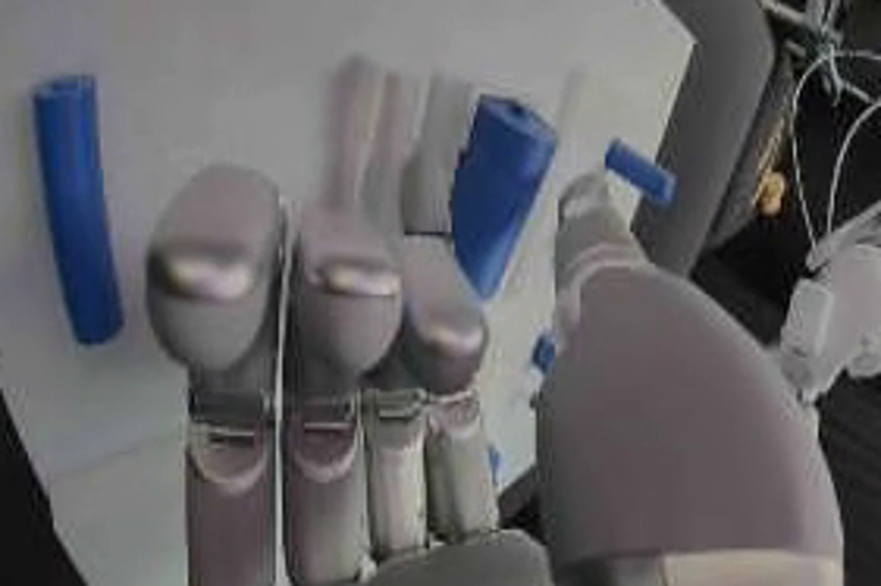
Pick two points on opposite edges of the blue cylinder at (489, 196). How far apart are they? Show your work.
Physical size ≈ 2.8 cm
Edges: (453, 184), (528, 209)
Size in the image = √((528 − 453)² + (209 − 184)²) = 79 px
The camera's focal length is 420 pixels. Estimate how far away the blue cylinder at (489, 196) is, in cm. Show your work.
Distance from the camera = focal length × physical size / size in the image = 420 × 2.8 / 79 = 14.9 cm
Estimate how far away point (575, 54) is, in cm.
18.8
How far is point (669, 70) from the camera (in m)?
0.273
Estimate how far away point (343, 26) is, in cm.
10.7
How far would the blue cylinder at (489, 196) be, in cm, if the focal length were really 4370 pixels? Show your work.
Distance from the camera = focal length × physical size / size in the image = 4370 × 2.8 / 79 = 154.9 cm
